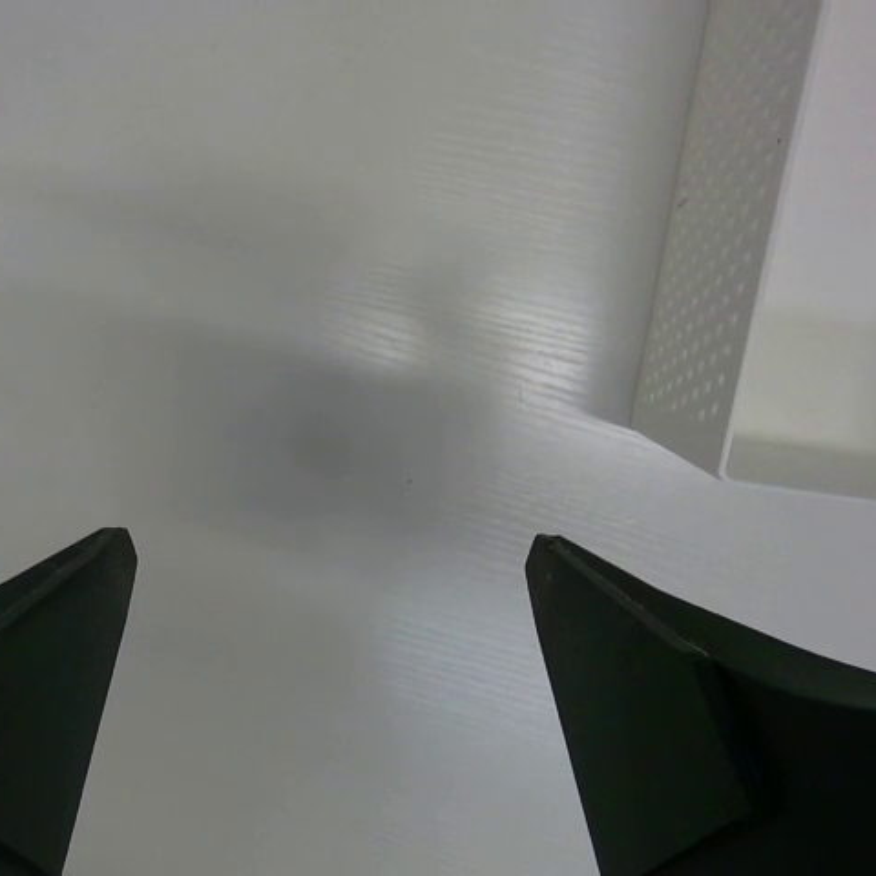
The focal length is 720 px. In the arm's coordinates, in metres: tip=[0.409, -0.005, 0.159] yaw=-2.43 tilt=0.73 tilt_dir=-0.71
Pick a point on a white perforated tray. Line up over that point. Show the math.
White perforated tray: pixel (772, 384)
Spot straight below the gripper: (382, 444)
Gap right in the picture ≈ 0.160 m
Gap up in the picture ≈ 0.027 m
Picture right, in the arm's axes = (cos(yaw), sin(yaw)) = (cos(-2.43), sin(-2.43)) = (-0.757, -0.653)
Picture up, in the arm's axes = (-sin(yaw), cos(yaw)) = (0.653, -0.757)
Move = gap right × picture right + gap up × picture up = 0.160 × (-0.757, -0.653) + 0.027 × (0.653, -0.757) = (-0.103, -0.125) m
Target = tip + move = (0.409, -0.005) + (-0.103, -0.125) = (0.306, -0.130) m
Length of the move = √((-0.103)² + (-0.125)²) = 0.162 m
Lined up already (within 0.02 m)? 0.162 ≥ 0.02, so no
